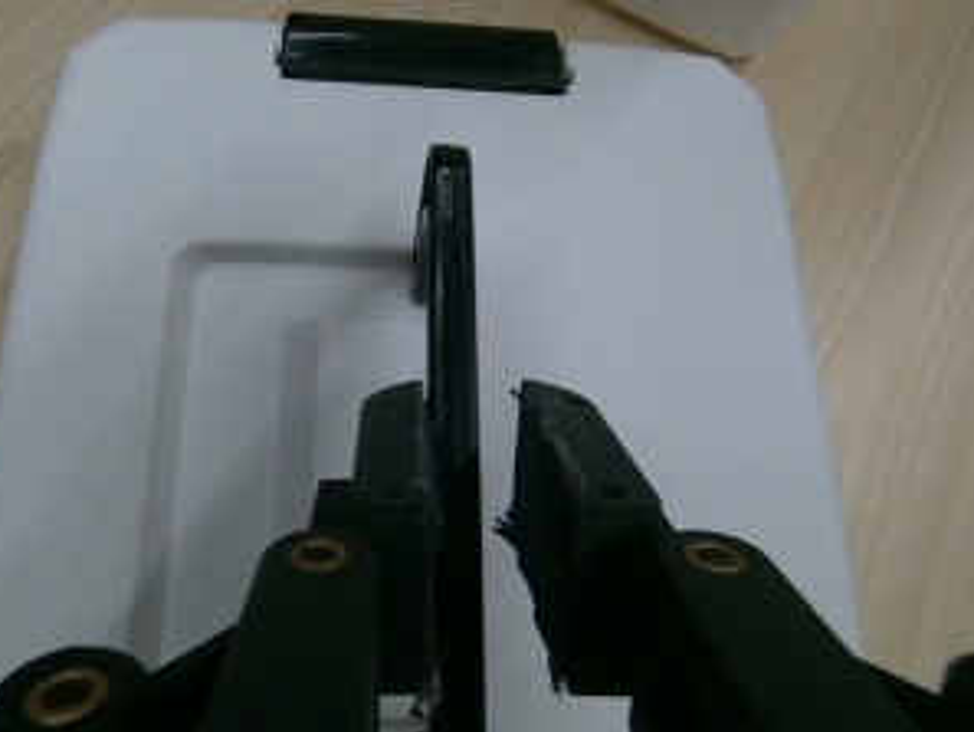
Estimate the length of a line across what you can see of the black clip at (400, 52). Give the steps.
True span ~ 6.9 cm
Opposite edges: (280, 45), (565, 62)
Span in the image = sqrt((565 - 280)**2 + (62 - 45)**2) = 286 px
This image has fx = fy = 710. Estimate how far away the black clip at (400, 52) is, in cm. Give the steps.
Depth = focal length * true span / span in the image = 710 * 6.9 / 286 = 17.1 cm
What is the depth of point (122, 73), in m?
0.166
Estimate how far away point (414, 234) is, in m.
0.161
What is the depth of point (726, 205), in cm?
17.0
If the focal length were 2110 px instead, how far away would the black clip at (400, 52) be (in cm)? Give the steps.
Depth = focal length * true span / span in the image = 2110 * 6.9 / 286 = 50.9 cm
